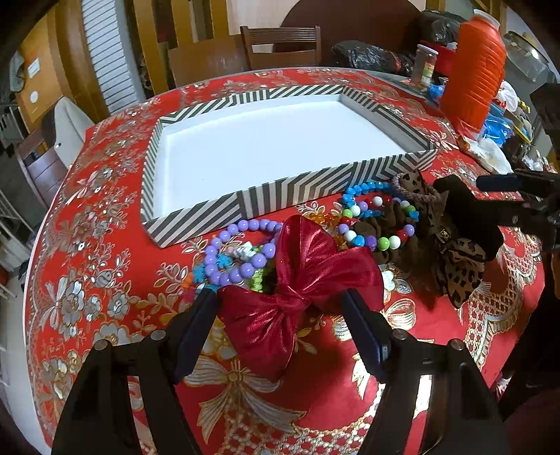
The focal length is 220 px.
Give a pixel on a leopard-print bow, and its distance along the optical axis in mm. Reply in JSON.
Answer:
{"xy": [461, 265], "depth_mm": 118}

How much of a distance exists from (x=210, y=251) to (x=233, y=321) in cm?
6.7

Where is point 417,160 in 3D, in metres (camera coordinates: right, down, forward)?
(0.158, -0.086, 0.201)

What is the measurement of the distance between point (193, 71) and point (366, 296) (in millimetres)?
1108

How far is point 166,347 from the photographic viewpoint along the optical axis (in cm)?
6.6

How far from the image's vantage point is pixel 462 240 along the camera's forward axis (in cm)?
12.0

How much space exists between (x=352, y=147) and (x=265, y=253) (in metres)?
0.20

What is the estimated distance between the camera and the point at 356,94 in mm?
298

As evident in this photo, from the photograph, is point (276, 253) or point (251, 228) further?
point (251, 228)

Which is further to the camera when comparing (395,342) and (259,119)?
(259,119)

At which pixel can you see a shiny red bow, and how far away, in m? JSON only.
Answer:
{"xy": [300, 280], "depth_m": 0.117}

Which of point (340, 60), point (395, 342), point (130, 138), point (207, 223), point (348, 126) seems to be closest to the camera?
point (395, 342)

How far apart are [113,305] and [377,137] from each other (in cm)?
37.3

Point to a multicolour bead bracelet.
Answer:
(383,242)

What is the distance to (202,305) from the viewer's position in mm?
92

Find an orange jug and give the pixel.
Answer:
(472,66)

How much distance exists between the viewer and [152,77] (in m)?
0.70

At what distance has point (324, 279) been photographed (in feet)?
0.39

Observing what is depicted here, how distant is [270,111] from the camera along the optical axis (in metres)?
0.31

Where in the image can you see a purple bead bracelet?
(259,260)

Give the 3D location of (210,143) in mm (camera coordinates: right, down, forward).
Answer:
(-93, -122, 257)

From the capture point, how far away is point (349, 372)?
0.12m
